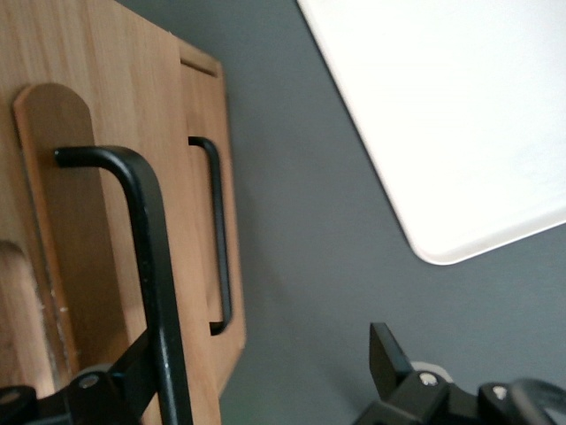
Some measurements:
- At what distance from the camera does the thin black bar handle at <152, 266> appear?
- 12.6 cm.
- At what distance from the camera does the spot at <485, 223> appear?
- 36.5 cm.
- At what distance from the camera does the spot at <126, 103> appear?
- 18.8 cm.
